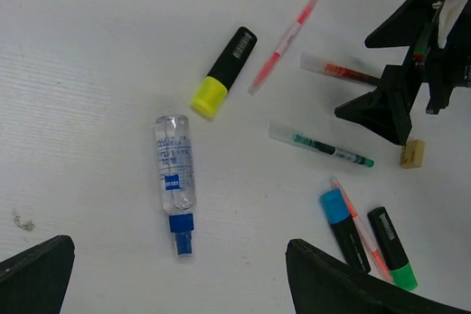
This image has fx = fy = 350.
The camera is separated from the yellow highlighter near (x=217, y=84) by 34.7 centimeters.
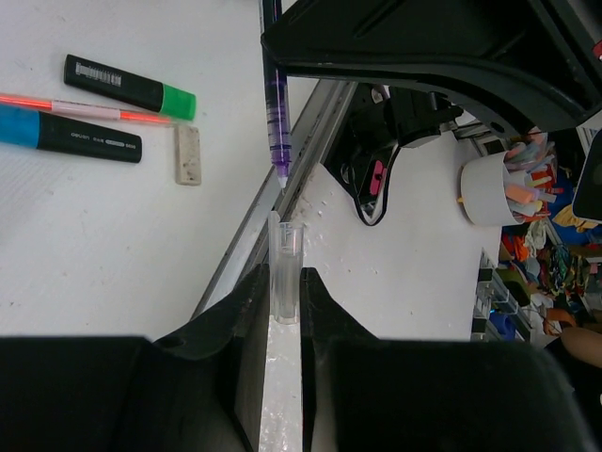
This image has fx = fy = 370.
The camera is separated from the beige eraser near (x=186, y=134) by 33.5 centimeters.
